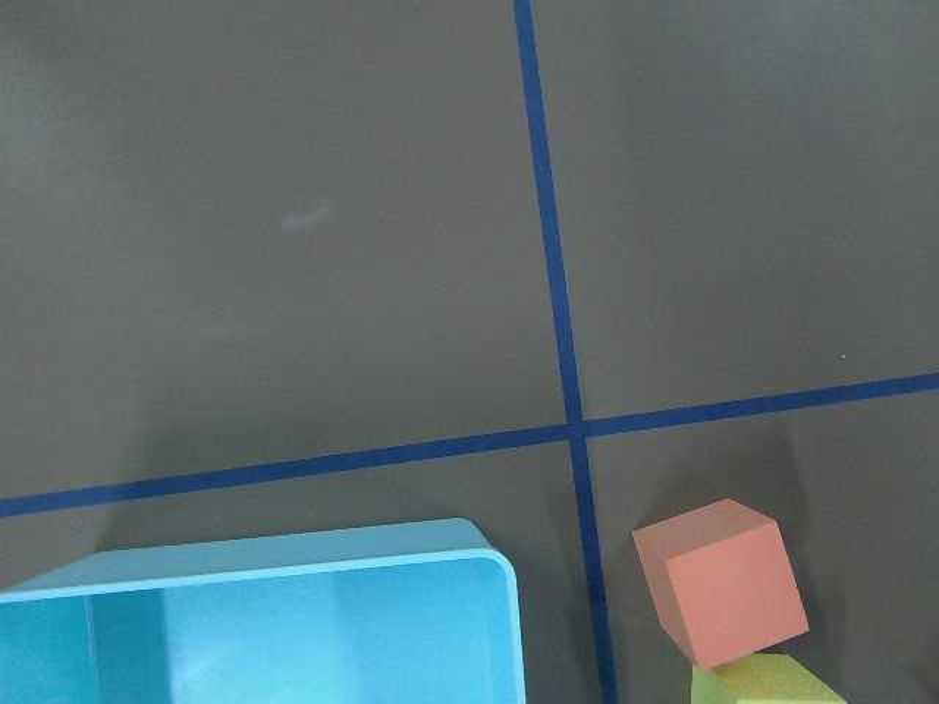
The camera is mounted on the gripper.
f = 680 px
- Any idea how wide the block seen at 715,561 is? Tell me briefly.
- Looks like 79 mm.
